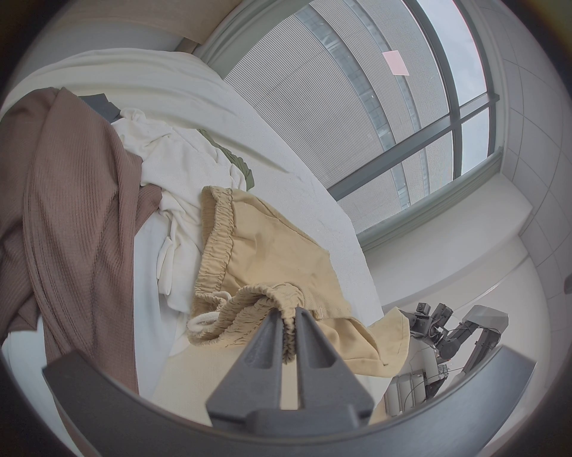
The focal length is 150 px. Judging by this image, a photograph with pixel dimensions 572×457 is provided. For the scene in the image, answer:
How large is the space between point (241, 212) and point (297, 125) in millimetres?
1251

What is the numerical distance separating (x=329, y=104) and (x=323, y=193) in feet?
2.39

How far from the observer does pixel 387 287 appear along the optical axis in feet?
5.53

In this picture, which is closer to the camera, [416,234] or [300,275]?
[300,275]

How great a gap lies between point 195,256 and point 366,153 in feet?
5.34

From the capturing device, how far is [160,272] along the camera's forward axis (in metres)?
0.11

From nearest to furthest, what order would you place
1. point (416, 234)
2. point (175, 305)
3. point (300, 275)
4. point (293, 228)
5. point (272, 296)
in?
point (272, 296) → point (175, 305) → point (300, 275) → point (293, 228) → point (416, 234)

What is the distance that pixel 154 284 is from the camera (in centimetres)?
10.7

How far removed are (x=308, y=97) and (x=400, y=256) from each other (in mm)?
2064

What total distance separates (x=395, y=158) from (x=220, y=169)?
5.014ft

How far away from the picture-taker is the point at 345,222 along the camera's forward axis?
123.1cm

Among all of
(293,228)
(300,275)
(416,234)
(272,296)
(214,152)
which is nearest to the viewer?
(272,296)

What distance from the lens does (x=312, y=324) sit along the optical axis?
6.7 cm

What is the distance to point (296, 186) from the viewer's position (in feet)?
2.10

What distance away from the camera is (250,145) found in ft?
1.50

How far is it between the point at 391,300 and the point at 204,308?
2.20m

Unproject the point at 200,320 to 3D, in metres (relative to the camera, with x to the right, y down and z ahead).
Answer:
(-0.071, 0.077, 0.106)

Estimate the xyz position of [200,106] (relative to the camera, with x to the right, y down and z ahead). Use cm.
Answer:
(-24.3, -35.0, 33.3)

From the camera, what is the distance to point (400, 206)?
163.7 cm

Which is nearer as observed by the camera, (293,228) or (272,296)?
(272,296)

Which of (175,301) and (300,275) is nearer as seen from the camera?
(175,301)

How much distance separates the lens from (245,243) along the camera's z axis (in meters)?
0.18

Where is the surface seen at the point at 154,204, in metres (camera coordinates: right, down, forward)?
(-0.133, -0.025, 0.125)
